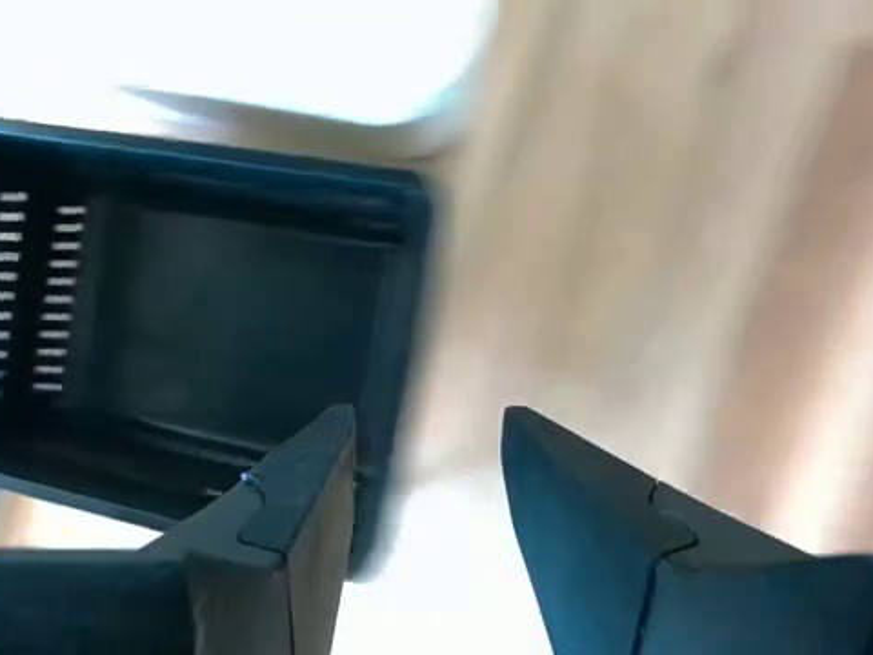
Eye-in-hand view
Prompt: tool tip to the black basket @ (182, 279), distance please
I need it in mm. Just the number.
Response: 187

